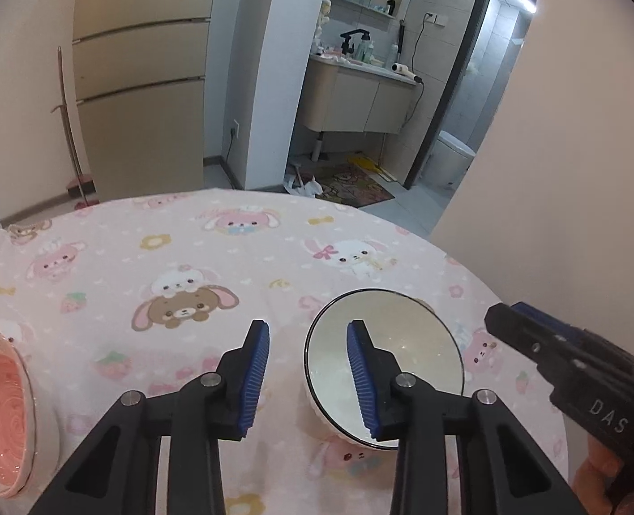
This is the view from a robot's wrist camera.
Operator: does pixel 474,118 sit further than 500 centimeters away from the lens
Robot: No
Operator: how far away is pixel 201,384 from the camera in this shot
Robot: 7.2 centimeters
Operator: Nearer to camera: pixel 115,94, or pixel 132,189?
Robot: Pixel 115,94
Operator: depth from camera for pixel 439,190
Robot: 220.5 centimeters
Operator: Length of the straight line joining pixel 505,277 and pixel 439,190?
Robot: 203.8 centimeters
